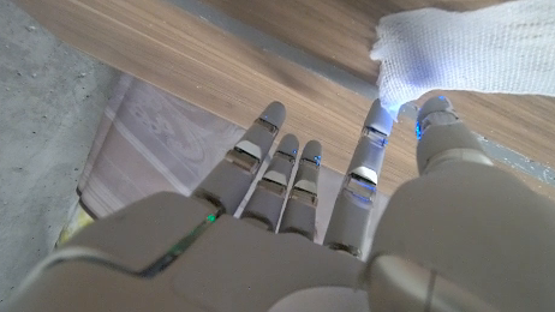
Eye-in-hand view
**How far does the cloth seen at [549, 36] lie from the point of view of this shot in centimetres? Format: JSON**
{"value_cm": 9.0}

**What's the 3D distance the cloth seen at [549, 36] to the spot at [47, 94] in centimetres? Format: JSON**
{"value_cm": 58.4}

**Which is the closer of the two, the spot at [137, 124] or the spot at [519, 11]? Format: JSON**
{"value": "spot at [519, 11]"}

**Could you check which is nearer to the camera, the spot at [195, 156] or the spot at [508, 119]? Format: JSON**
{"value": "spot at [508, 119]"}

